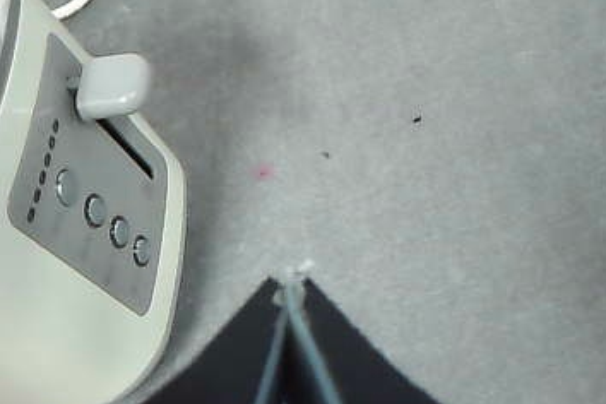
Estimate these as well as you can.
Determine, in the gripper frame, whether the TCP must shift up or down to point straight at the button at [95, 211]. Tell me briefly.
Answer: You'd move down.
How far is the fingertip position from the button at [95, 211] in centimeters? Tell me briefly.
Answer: Around 19.6 cm, I'd say.
